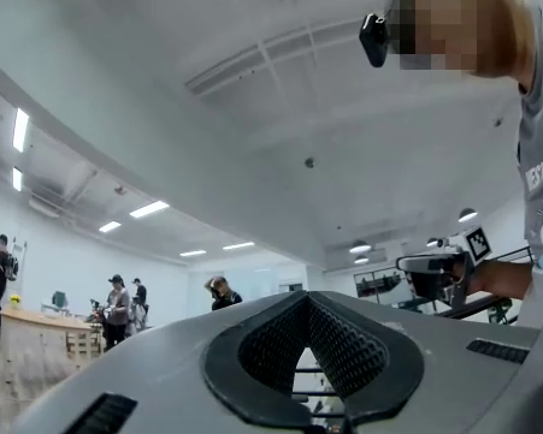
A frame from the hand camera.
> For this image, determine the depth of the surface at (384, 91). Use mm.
About 1989 millimeters.
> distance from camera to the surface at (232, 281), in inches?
Its depth is about 275.9 inches.
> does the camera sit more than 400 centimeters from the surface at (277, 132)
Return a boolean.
false
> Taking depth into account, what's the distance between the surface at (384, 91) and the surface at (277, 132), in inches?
71.7 inches or so.
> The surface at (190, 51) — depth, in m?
I'd estimate 1.480 meters.
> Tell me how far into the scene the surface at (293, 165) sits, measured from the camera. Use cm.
I'd say 363.5 centimeters.
